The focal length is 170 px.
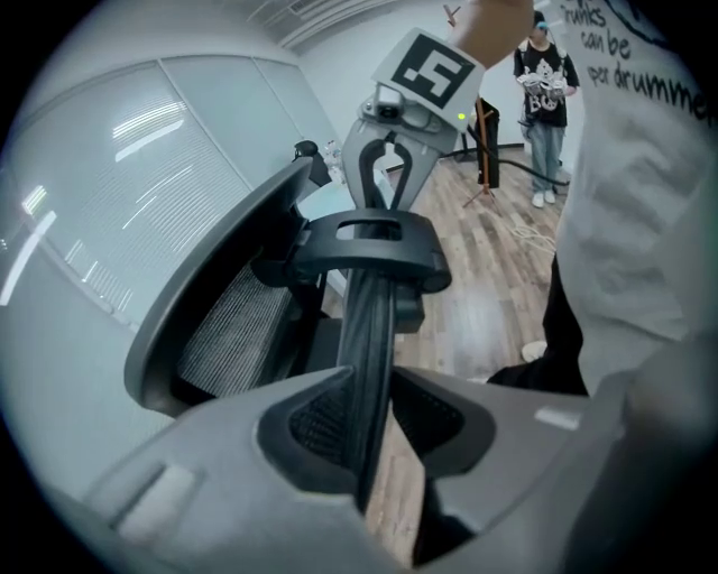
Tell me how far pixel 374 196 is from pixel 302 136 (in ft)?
7.545

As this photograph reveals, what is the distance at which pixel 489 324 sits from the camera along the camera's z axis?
916mm

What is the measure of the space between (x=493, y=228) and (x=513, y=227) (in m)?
0.192

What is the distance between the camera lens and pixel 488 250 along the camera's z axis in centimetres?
119.1

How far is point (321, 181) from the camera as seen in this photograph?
62.07 inches

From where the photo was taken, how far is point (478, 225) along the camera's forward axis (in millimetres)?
1373

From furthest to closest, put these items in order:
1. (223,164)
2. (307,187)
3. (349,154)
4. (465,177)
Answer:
(465,177) → (307,187) → (223,164) → (349,154)

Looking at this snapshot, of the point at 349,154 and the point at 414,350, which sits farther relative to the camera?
the point at 414,350

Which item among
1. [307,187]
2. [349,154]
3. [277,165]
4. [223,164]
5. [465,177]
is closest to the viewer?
[349,154]

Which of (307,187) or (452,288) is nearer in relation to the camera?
(452,288)

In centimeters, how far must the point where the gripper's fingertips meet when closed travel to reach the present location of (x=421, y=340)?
107.7

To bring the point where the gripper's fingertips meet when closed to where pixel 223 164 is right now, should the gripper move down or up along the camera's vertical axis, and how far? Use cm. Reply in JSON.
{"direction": "up", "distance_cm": 89.8}

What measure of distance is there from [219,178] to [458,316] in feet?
6.065

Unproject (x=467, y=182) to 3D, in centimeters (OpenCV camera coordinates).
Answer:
(138.4, -139.0, 183.2)

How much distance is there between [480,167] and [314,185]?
1.729 meters

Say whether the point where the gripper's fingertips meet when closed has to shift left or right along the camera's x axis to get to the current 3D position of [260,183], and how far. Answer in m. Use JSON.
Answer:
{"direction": "left", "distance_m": 0.830}

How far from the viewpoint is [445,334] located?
1019 mm

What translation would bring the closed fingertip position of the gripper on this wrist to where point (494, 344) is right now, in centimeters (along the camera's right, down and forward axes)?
(78.3, 30.0, 73.3)

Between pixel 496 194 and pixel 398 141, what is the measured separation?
2.198 m

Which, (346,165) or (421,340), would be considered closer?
(346,165)

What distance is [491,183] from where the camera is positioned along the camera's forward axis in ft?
4.079

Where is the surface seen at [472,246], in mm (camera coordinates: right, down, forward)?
(940, -347, 1283)

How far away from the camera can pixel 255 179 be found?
106.5 cm

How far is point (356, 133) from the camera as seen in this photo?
142 millimetres

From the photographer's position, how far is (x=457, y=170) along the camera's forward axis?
2.089 m

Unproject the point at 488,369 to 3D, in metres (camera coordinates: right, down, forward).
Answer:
(0.726, 0.482, 0.790)

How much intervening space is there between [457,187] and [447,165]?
36.17 inches
